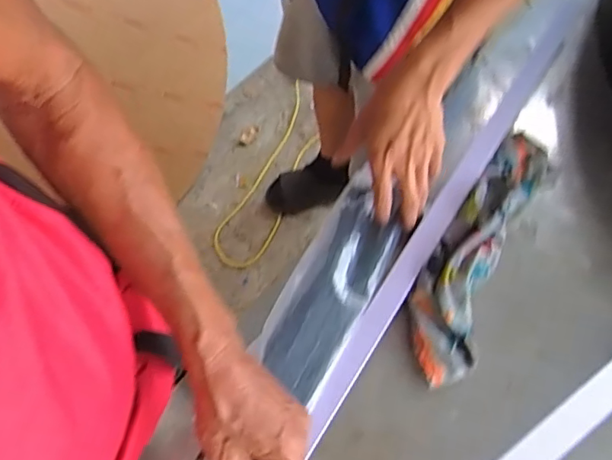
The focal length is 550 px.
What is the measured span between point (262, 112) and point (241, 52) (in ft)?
0.740

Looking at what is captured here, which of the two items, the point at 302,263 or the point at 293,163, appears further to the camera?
the point at 293,163

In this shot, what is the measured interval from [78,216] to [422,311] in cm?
34.5

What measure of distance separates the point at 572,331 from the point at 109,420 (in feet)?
1.561

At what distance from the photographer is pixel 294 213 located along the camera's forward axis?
1508mm

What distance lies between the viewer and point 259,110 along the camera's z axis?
5.532ft

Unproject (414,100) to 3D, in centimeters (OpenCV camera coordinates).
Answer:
(10.6, -12.7, 53.4)

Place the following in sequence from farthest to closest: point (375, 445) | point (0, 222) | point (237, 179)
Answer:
point (237, 179) → point (375, 445) → point (0, 222)

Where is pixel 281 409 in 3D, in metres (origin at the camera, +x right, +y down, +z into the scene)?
(-0.018, 0.129, 0.394)

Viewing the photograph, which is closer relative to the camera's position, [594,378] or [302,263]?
[594,378]

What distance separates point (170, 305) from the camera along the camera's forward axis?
14.85 inches

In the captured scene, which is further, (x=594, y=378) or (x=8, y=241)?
(x=594, y=378)

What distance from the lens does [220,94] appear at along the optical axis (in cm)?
144.1

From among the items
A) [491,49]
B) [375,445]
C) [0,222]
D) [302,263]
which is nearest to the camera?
[0,222]

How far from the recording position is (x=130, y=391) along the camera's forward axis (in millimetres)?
375

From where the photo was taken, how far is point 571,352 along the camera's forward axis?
1.900ft

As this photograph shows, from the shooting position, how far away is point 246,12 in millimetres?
1664

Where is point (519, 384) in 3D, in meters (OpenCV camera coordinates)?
(0.218, 0.158, 0.557)

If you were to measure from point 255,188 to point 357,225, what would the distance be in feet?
3.173

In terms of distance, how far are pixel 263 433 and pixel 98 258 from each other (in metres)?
0.165

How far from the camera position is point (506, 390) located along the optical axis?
1.814 feet

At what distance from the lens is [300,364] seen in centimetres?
53.1

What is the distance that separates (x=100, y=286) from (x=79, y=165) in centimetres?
8.1
